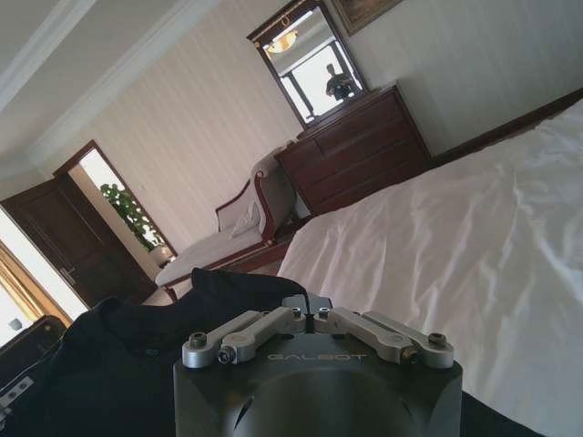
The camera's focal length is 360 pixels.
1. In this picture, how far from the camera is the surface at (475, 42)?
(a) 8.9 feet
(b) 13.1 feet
a
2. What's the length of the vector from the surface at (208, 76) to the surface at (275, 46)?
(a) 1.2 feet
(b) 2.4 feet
b
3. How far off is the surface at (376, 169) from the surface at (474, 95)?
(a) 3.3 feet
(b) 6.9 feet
a
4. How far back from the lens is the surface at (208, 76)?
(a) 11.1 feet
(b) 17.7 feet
a
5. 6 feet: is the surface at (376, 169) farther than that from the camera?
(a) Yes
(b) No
a
